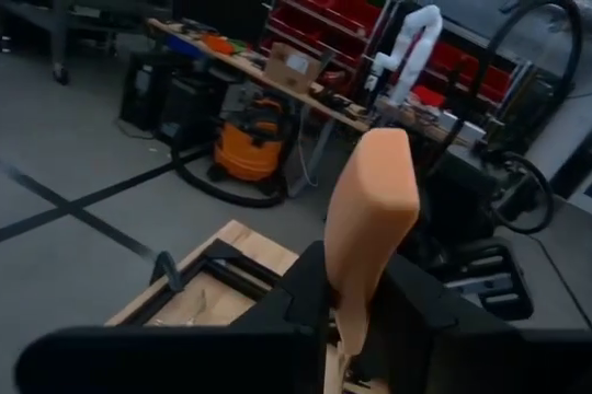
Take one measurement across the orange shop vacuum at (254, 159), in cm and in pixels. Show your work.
Physical size: about 79.7 cm
Opposite edges: (202, 190), (291, 138)
Apparent size = sqrt((291 - 202)^2 + (190 - 138)^2) = 103 px
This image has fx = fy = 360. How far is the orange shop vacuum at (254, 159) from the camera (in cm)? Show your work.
Distance = focal length * physical size / apparent size = 360 * 79.7 / 103 = 278.6 cm
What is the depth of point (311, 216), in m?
2.757
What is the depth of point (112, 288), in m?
1.531
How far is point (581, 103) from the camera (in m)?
5.038
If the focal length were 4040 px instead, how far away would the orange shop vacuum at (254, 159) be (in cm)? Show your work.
Distance = focal length * physical size / apparent size = 4040 * 79.7 / 103 = 3126.1 cm
